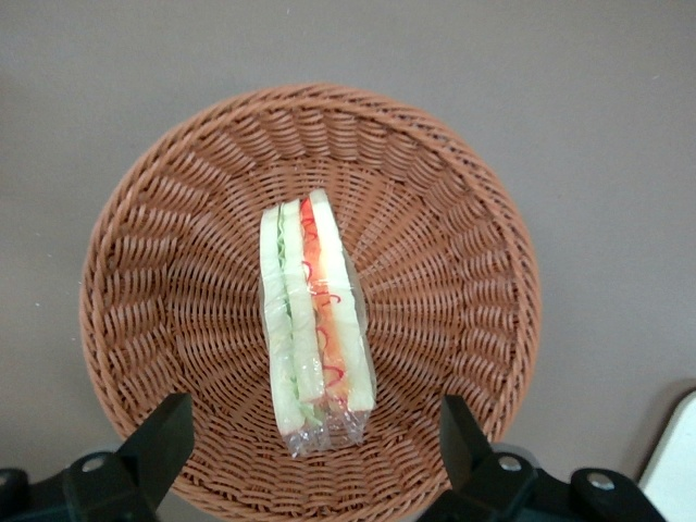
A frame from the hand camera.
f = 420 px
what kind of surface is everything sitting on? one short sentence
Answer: Everything is on a plain, smooth grey surface.
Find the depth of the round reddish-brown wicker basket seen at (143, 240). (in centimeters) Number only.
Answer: 27.9
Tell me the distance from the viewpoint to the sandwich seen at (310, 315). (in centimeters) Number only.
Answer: 21.1
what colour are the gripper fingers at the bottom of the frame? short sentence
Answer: The gripper fingers are black.
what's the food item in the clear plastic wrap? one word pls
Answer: Sandwich
